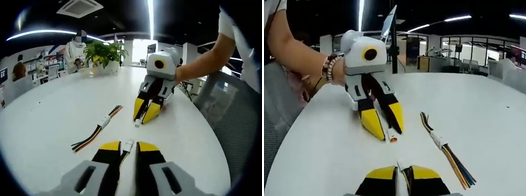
**Question:** Is the white connector at (438,139) farther from the camera than the spot at (371,52)?
**Answer:** No.

**Question:** Is the spot at (443,35) farther from the camera than the spot at (308,130)?
**Answer:** Yes.

**Question:** Is the spot at (369,78) farther from the camera than the spot at (337,180)?
**Answer:** Yes.

**Question:** Is the spot at (389,163) farther from the camera than the spot at (455,19)?
**Answer:** No.

**Question:** How far does the spot at (455,19) sit from the white connector at (438,139), in millimetres?
**Answer:** 5242 mm.

**Question:** The spot at (337,180) and the spot at (371,52): distance, in millimetres?
**Answer:** 189 mm.

**Question:** Roughly how far is the spot at (443,35) from the spot at (389,163) in the actual scene, in millimetres?
**Answer:** 6683 mm.

